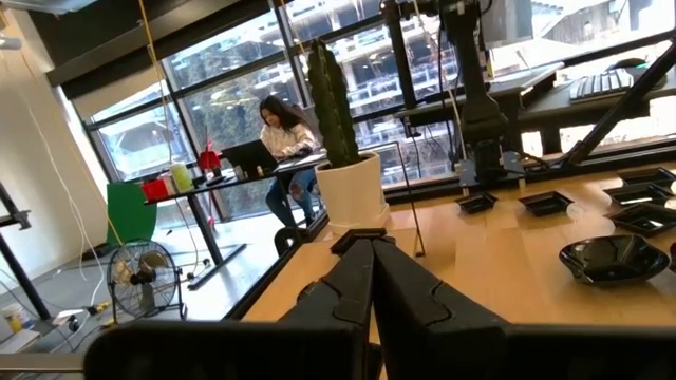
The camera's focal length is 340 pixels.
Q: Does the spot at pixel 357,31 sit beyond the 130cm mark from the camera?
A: Yes
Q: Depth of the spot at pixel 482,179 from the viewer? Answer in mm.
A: 711mm
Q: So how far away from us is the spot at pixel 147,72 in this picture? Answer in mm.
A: 3458mm
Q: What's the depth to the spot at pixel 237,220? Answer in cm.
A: 385.1cm
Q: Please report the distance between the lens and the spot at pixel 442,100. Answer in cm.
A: 120.6cm
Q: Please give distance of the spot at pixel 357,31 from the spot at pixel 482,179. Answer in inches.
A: 110.4in
